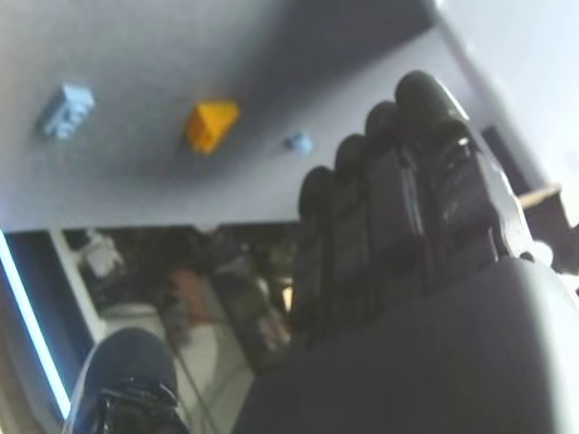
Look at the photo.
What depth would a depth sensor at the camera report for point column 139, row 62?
Point column 139, row 62 sits about 25.2 centimeters away.
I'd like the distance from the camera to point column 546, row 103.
That's 15.1 centimeters.
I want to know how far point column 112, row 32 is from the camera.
22.5 centimeters from the camera.
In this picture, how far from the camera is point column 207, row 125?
Around 31.4 centimeters.
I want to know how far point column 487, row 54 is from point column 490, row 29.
They're about 1.0 centimeters apart.
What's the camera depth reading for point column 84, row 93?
About 25.2 centimeters.
